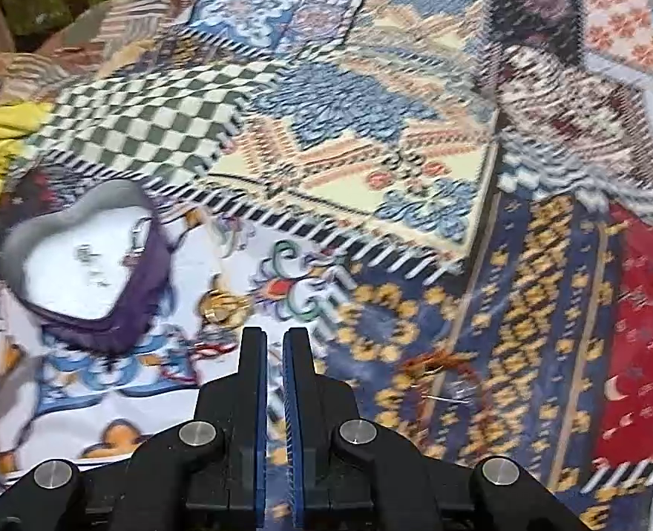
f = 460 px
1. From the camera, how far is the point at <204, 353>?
8.8 inches
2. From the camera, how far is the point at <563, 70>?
18.9 inches
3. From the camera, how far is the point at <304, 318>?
9.4 inches
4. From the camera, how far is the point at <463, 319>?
9.0 inches
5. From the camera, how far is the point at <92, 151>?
12.1 inches
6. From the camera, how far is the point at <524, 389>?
8.3 inches
